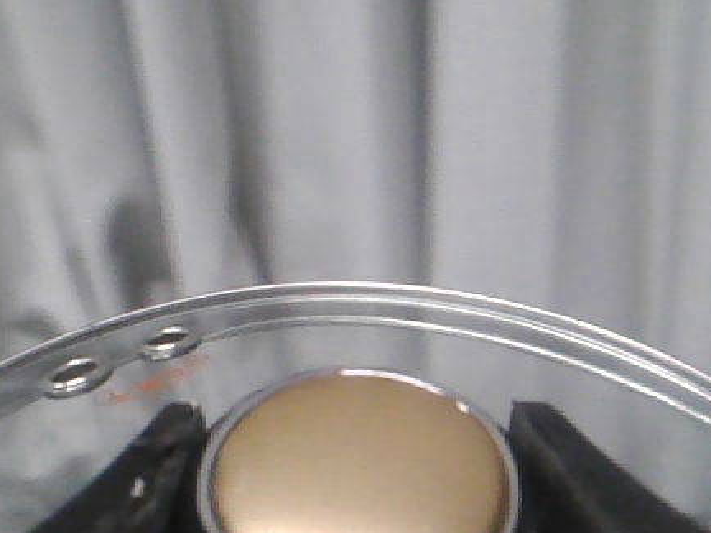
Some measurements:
how far away is pixel 354,403 from the camera in this shot
Report lengths in meters. Leave out the unit.

0.103

Is pixel 537,361 more in the foreground than pixel 137,114?

Yes

Is the separation between pixel 237,165 and the camera under 0.3 m?

No

Compute the depth of pixel 107,88 in camera coordinates. Report lengths in meters. Leave out the unit.

0.508

i need the depth for pixel 216,166
Report lengths in meters. Leave out the unit.

0.520

